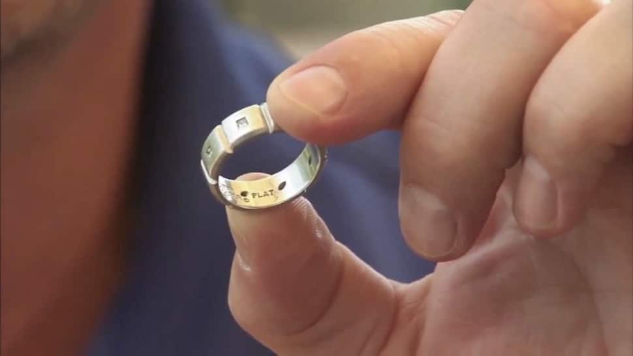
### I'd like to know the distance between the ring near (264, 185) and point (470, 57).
Looks like 45 mm.

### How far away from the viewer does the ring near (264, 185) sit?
Close to 214 mm.

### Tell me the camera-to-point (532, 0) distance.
That's 202 mm.

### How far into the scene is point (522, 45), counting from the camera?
Depth: 199 mm.

